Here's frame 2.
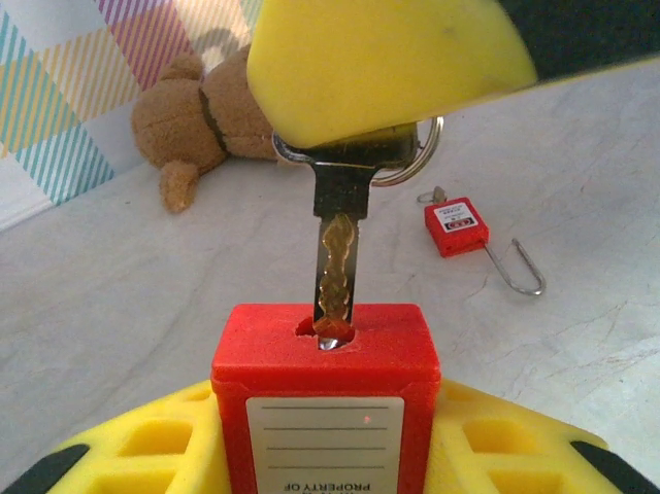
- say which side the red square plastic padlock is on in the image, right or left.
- right
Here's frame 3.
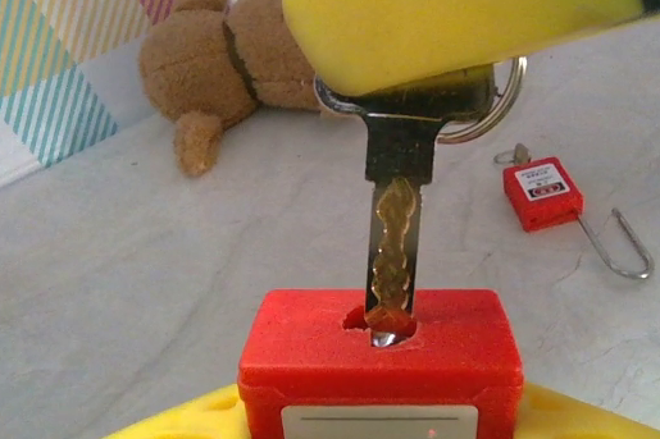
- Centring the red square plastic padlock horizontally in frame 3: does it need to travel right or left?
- left
